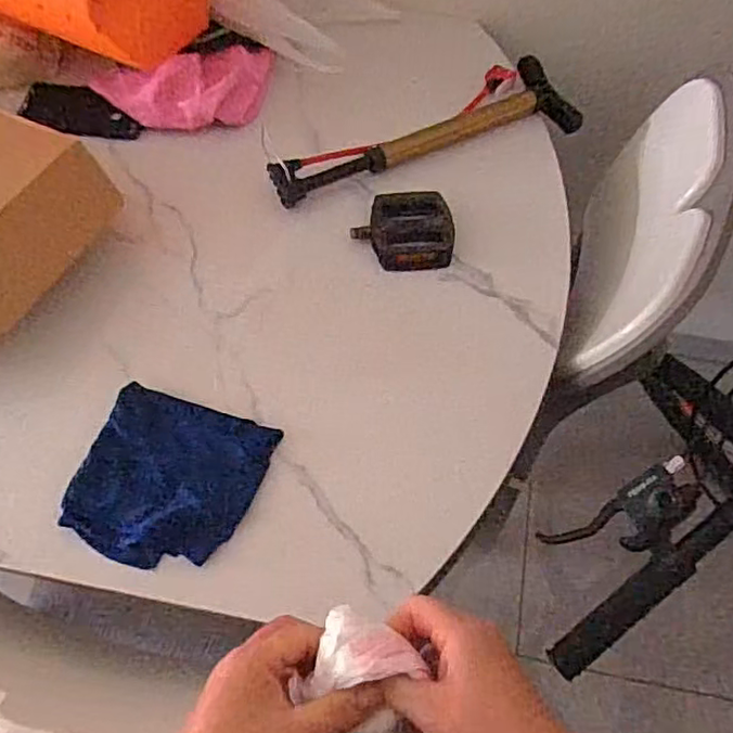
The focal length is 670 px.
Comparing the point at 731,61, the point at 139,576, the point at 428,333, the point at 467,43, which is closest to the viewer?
the point at 139,576

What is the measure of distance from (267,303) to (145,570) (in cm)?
29.6

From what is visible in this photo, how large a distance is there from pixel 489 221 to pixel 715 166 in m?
0.24

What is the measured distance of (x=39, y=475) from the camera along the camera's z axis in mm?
624

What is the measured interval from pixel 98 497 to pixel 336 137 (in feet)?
2.07

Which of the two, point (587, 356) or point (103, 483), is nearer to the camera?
point (103, 483)

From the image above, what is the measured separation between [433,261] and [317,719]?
1.636 ft

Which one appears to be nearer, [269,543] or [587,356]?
[269,543]

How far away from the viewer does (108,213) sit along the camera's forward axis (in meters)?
0.73

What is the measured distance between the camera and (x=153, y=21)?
2.556 feet

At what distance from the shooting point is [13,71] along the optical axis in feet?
2.75

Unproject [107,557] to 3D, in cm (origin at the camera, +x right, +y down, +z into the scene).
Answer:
(-22.4, 16.6, 58.2)

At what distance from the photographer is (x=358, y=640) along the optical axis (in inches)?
15.01

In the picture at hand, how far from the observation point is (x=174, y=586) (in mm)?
582

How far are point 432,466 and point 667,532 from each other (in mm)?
215

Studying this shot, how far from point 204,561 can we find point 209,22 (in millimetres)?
659

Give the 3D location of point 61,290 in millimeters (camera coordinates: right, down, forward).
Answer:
(-316, -79, 695)

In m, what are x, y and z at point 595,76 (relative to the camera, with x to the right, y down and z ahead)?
(0.320, -0.405, 0.938)

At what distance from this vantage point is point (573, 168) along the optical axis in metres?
0.94

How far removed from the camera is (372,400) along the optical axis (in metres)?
0.68

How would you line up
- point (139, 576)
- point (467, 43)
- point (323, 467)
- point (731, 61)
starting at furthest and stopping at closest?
point (467, 43), point (731, 61), point (323, 467), point (139, 576)

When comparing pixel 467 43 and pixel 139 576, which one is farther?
pixel 467 43

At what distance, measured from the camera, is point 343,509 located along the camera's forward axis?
620mm
